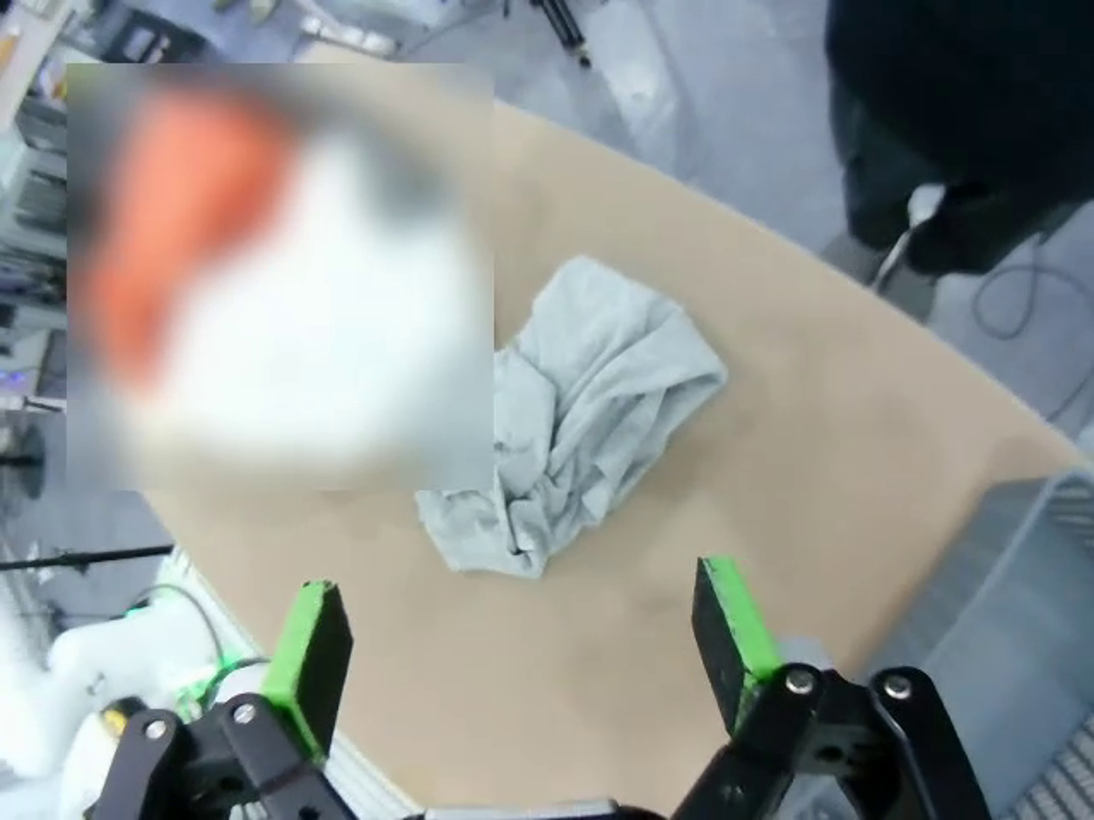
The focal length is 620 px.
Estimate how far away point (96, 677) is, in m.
0.600
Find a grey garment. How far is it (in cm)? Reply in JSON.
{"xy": [609, 366], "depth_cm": 42.4}
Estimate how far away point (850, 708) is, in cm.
8.8
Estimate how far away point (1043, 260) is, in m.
1.032
